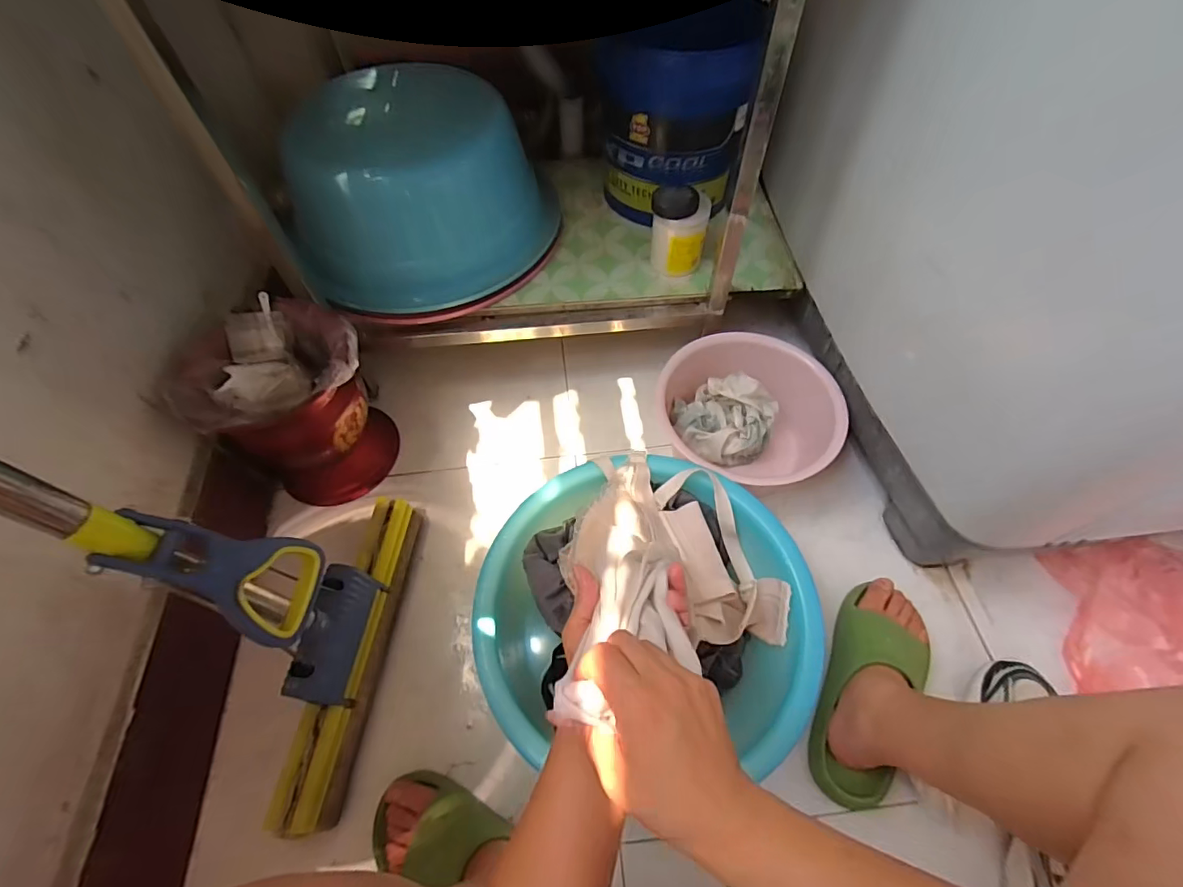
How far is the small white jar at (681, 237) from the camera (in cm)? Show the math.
Edge pixels: (682, 185), (680, 277)
Actual span ≈ 14.2 cm
Span in the image = √((682 - 680)² + (277 - 185)²) = 92 px
Focal length ≈ 510 px
Depth = focal length × actual span / span in the image = 510 × 14.2 / 92 = 78.7 cm
